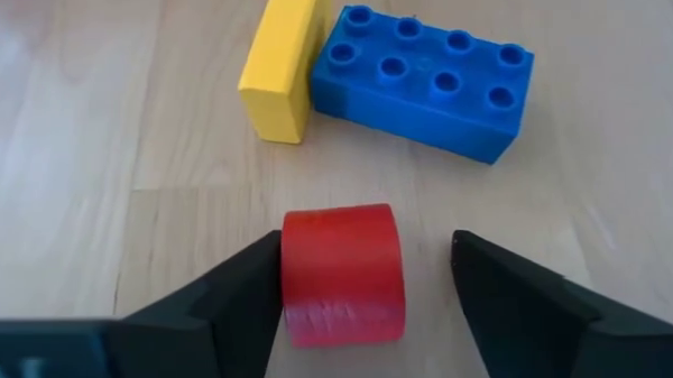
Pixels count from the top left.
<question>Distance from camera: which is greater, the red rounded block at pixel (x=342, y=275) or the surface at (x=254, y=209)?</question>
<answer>The surface at (x=254, y=209)</answer>
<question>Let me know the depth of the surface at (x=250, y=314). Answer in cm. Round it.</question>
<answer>8cm</answer>
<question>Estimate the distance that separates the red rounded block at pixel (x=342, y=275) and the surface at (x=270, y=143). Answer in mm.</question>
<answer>61mm</answer>
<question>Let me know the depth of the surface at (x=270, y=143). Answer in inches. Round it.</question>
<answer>5in</answer>
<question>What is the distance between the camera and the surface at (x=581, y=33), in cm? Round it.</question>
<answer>14cm</answer>
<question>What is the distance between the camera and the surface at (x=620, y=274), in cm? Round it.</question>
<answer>11cm</answer>
